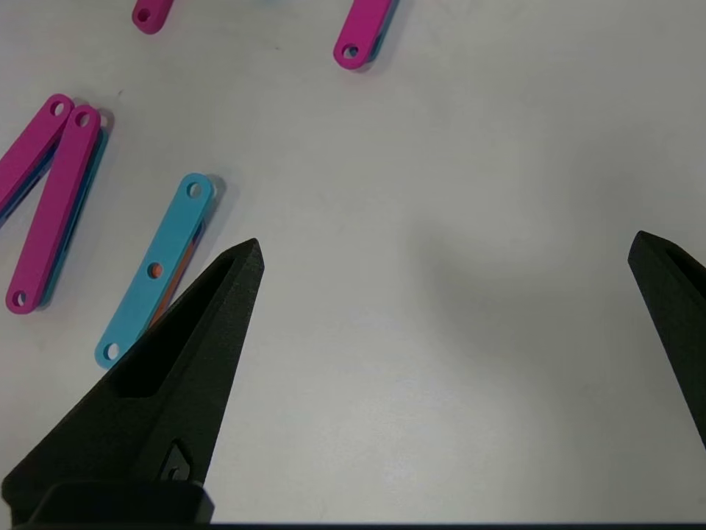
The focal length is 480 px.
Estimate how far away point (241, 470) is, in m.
0.25
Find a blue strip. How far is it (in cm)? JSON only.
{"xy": [188, 208], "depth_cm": 26.6}
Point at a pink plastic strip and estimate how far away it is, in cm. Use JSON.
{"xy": [80, 133], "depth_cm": 28.4}
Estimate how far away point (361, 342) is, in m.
0.25
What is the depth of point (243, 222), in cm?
27.3
